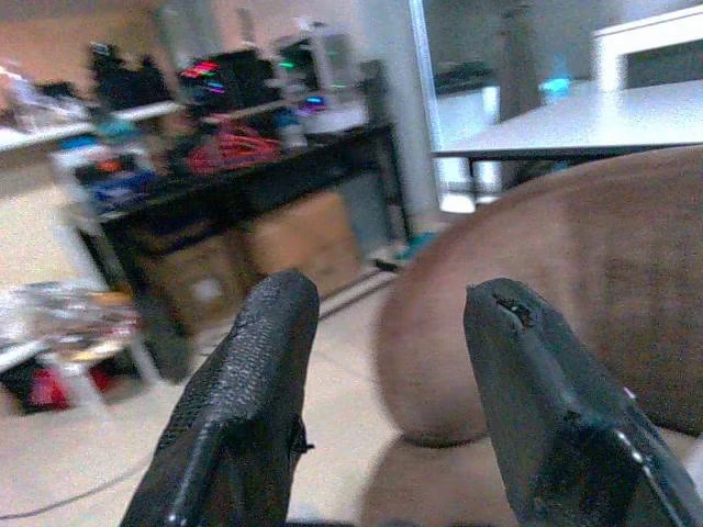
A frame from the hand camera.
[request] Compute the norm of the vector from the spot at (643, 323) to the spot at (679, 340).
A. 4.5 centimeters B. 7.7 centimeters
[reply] A.
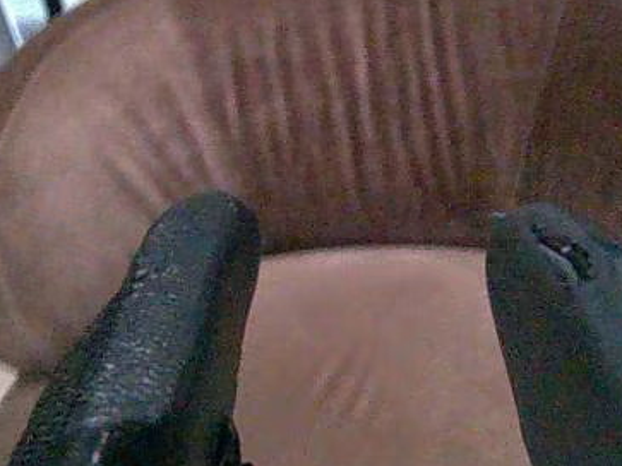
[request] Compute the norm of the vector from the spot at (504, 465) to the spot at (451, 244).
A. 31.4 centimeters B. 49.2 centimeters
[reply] A.
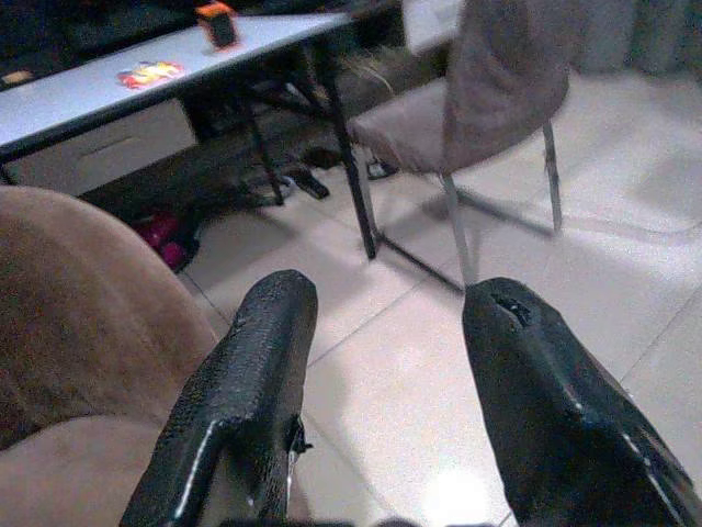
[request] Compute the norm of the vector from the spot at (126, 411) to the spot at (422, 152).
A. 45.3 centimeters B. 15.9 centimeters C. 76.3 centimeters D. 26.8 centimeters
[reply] C.
